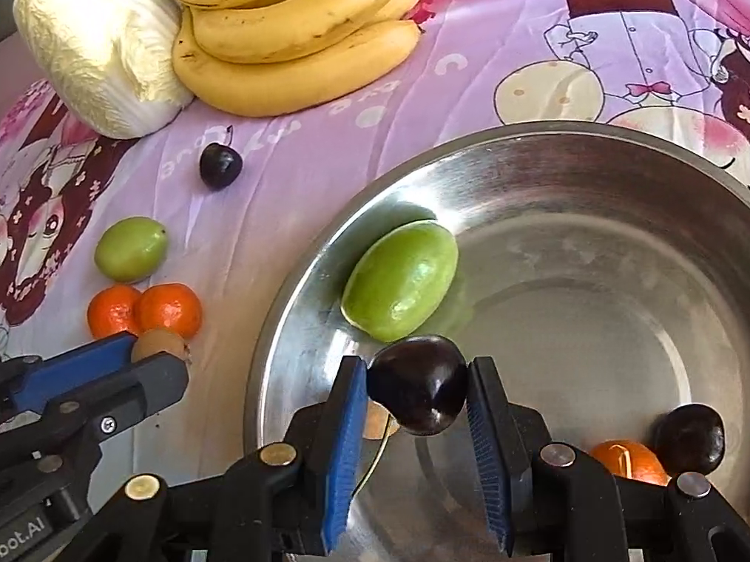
The real-world width of the glossy dark plum at [420, 383] is close to 2.7 cm.
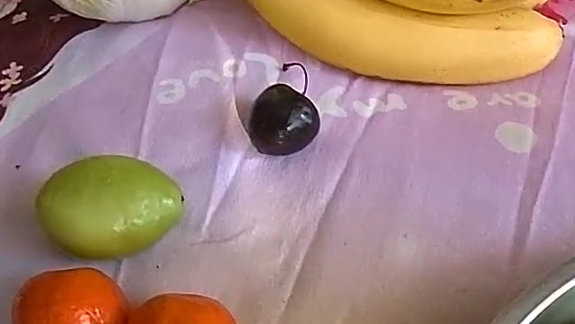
The real-world width of the green fruit at [109, 207] is close to 3.8 cm.
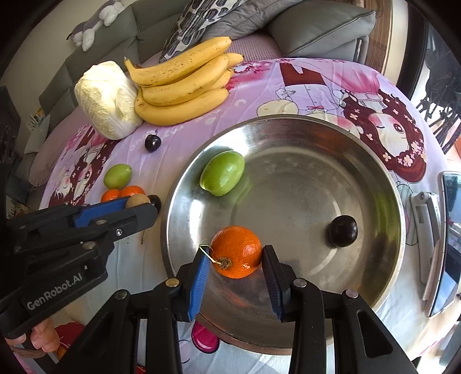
The real-world width of the tangerine at [236, 250] is close to 3.4 cm.
